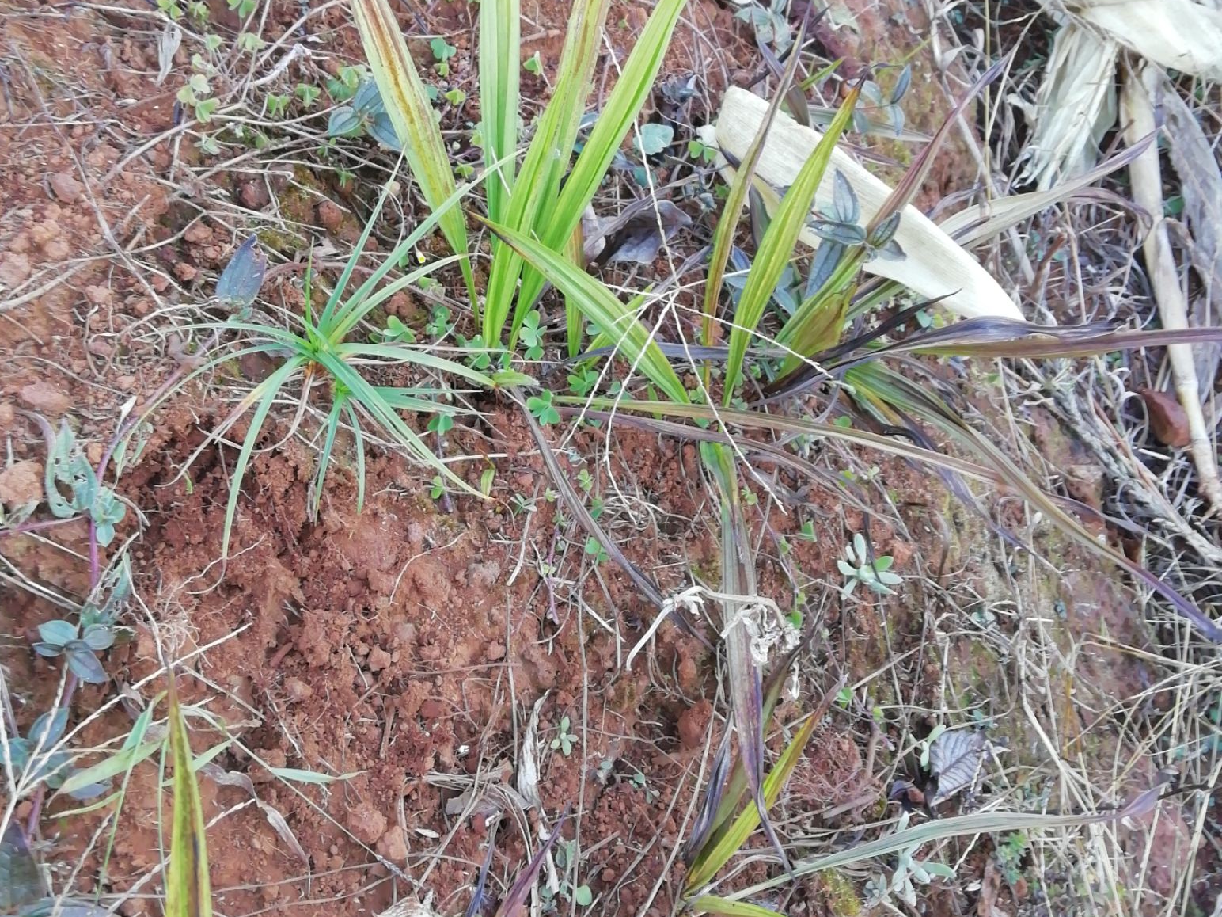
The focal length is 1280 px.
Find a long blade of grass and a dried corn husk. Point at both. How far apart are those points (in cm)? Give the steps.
Long blade of grass: pixel (563, 97), depth ≈ 51.2 cm
Dried corn husk: pixel (870, 192), depth ≈ 61.5 cm
Offset in the image plane ≈ 15.3 cm
Depth offset = 61.5 − 51.2 = 10.3 cm
Distance = √(offset in the image plane² + depth offset²) = √(15.3² + 10.3²) = 18.4 cm
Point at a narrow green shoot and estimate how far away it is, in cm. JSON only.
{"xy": [499, 8], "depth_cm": 54.2}
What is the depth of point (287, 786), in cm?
47.3
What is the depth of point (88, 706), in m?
0.443
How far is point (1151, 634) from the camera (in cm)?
74.7
